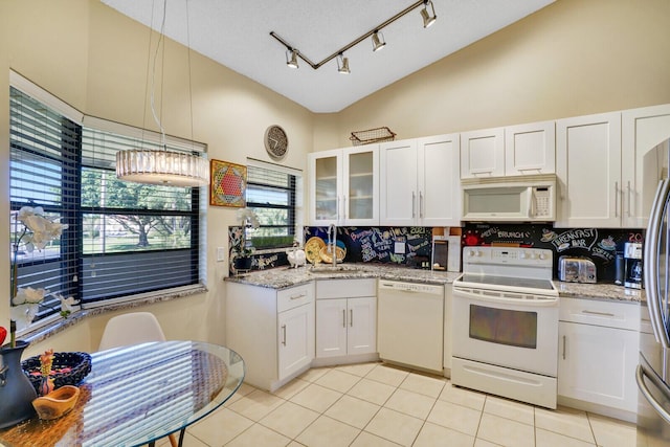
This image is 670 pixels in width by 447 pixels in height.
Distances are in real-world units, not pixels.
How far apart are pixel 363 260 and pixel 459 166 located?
1511 millimetres

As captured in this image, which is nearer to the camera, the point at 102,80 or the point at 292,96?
the point at 102,80

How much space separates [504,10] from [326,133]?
212 cm

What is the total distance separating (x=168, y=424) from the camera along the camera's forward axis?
0.97m

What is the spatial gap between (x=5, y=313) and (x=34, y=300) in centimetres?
57

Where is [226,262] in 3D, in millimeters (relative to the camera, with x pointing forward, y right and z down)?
(2797, -996, 356)

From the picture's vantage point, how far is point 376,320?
2.95 m

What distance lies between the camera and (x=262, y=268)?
3.15 m

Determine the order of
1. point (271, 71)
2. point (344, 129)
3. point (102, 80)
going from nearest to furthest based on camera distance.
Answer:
point (102, 80), point (271, 71), point (344, 129)

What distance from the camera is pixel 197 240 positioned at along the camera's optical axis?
104 inches

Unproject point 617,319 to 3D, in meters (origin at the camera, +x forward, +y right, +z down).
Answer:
(2.09, 1.94, 0.66)

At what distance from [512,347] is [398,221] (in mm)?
1443

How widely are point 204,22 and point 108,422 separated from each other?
8.04ft

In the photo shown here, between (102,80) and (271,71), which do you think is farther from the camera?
(271,71)

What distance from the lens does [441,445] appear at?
1886 mm

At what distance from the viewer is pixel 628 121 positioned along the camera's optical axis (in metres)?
2.24

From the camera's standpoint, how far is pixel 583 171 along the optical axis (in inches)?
94.0

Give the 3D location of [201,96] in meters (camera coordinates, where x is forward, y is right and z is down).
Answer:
(2.56, -1.12, -1.07)

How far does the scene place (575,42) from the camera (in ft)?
8.57

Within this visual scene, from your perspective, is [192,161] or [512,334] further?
[512,334]

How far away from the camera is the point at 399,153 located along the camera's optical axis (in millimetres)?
3125

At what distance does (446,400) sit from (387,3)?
3.03 m

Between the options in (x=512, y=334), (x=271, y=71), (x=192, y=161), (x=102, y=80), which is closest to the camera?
(x=192, y=161)
